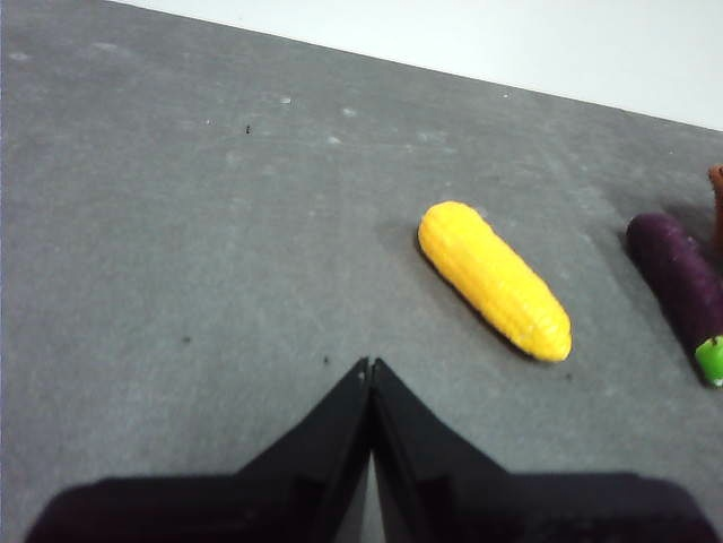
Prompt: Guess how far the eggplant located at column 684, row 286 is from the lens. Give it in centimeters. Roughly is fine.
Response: 37

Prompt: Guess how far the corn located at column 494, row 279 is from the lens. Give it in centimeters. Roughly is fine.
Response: 31

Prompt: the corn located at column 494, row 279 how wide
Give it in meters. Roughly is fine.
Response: 0.05

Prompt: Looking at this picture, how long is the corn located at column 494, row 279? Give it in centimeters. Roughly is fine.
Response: 13

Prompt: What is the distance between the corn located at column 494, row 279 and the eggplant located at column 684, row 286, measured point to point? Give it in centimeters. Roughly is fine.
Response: 16

